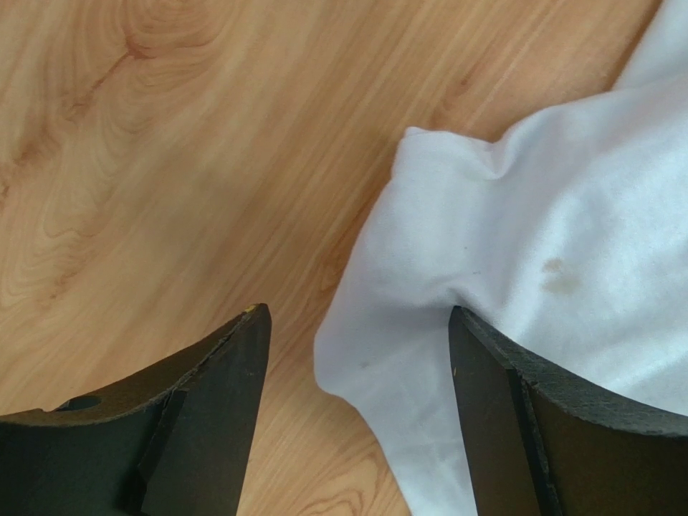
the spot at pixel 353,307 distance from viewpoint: 6.1 inches
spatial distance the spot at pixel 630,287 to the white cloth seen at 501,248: 1.5 inches
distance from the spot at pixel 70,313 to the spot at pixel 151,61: 4.3 inches
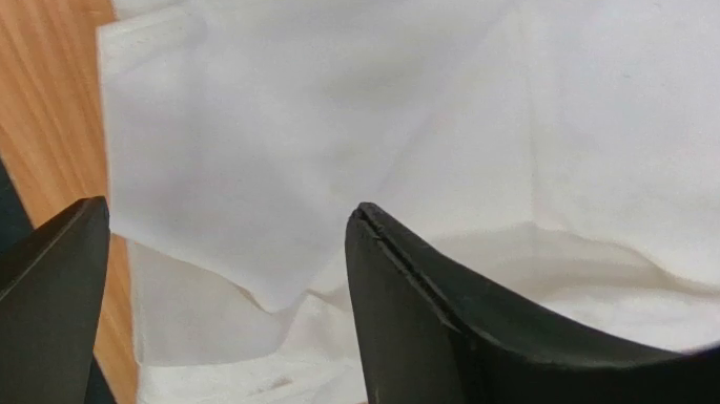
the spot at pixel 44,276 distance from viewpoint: 3.8 inches
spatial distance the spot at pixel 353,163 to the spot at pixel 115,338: 5.2 inches
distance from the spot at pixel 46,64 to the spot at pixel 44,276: 5.1 inches
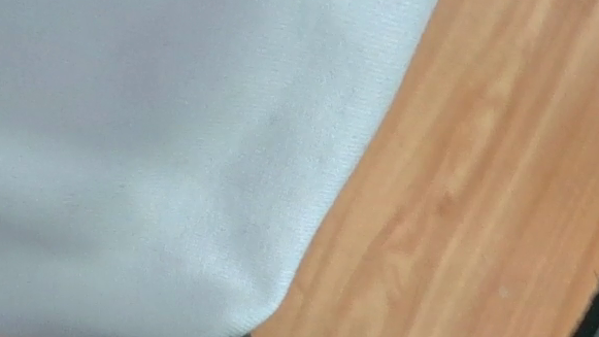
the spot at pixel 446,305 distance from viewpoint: 8.0 inches
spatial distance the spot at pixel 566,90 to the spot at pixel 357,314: 3.3 inches
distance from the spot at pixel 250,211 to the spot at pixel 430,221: 2.6 inches
